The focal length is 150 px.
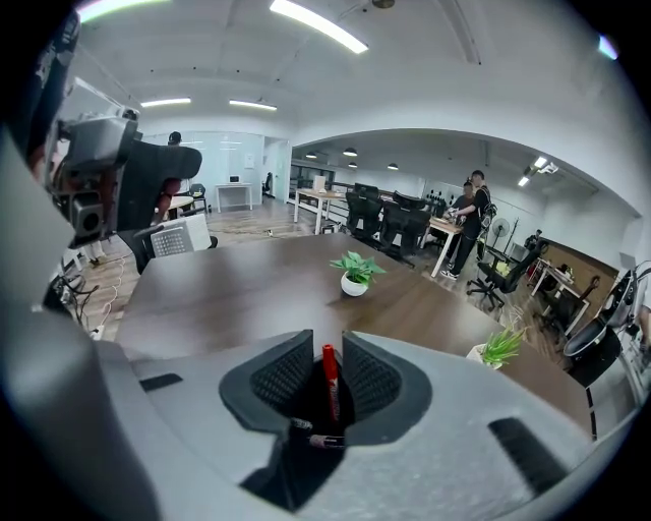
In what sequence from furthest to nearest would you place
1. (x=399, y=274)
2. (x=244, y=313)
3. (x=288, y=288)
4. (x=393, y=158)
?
(x=393, y=158) → (x=399, y=274) → (x=288, y=288) → (x=244, y=313)

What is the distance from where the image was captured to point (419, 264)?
7.735ft

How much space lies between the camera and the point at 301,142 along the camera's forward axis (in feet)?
14.30

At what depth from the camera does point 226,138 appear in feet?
11.69

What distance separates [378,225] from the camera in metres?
2.14

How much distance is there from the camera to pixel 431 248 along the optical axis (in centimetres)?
319.0

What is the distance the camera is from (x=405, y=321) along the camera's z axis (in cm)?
30.7

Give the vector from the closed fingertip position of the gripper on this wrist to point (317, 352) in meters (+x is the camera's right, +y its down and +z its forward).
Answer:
(-0.008, 0.102, 0.117)

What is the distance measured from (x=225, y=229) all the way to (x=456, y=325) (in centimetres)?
355.2

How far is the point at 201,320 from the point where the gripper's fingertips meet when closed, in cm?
26.5

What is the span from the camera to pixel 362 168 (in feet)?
15.33

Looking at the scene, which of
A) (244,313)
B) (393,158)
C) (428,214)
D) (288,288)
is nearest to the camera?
(244,313)

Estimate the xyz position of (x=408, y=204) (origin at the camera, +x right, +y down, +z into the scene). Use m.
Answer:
(0.789, -0.508, 1.349)

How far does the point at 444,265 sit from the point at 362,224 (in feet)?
5.95

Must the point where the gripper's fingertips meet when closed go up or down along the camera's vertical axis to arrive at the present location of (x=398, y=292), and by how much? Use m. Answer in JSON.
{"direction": "down", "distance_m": 0.047}

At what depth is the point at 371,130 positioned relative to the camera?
2.49 metres

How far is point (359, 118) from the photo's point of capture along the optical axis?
2590mm

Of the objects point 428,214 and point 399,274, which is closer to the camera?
point 399,274

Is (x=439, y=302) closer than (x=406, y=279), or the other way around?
(x=439, y=302)

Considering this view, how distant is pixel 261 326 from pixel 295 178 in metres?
6.04

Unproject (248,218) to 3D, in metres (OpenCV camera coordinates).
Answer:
(-1.985, -0.963, 3.580)

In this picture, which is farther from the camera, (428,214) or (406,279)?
(428,214)

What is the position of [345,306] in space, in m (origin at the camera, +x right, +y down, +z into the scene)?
(0.040, 0.111, 0.327)

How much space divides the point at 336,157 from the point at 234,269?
5.86 m

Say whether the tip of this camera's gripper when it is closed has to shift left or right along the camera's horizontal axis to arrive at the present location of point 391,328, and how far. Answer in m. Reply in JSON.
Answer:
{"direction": "right", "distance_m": 0.139}

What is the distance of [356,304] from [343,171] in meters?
5.63

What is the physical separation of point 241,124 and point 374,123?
409.6 centimetres
